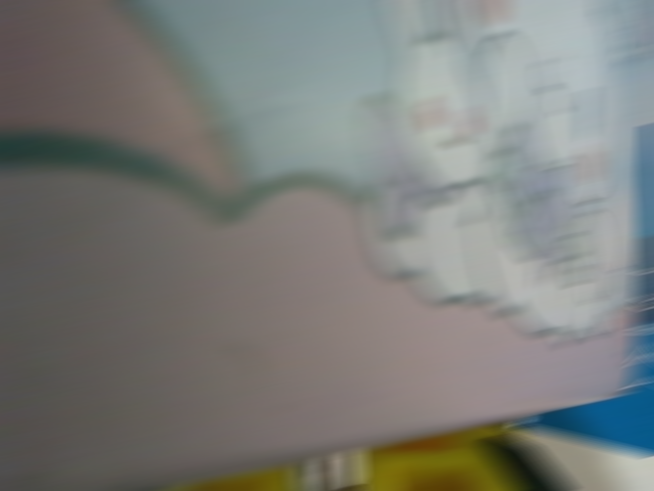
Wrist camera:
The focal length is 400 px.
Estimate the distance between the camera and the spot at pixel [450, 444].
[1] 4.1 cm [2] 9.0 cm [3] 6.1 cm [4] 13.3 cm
3
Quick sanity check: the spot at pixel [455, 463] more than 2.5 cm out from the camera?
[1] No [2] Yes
2
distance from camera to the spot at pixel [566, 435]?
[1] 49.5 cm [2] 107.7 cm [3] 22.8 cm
1
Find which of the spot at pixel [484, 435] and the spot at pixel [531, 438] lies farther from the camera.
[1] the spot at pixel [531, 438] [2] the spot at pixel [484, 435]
1
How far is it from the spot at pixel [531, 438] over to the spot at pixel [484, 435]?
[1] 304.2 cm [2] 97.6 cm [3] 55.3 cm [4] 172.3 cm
3
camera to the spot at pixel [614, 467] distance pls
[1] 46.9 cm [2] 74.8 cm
1
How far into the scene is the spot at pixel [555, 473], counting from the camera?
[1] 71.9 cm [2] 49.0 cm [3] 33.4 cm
2
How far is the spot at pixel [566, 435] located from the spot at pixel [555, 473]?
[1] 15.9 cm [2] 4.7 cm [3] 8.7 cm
2
